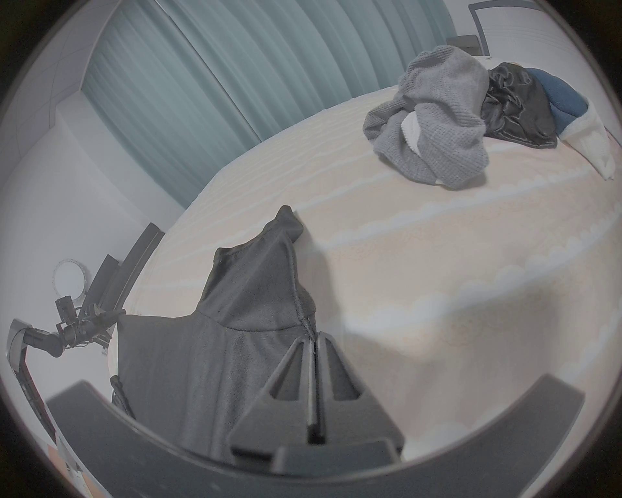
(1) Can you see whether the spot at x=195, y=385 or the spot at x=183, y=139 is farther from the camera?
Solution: The spot at x=183, y=139.
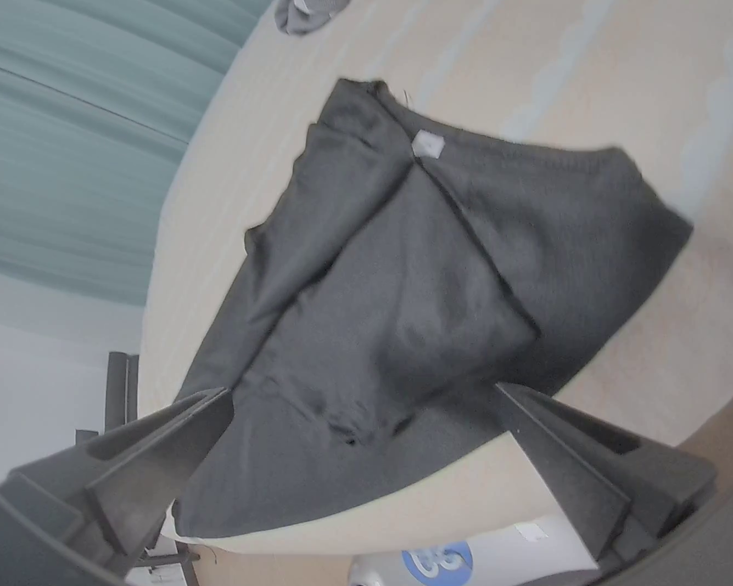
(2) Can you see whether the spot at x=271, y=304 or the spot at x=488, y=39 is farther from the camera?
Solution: The spot at x=271, y=304.
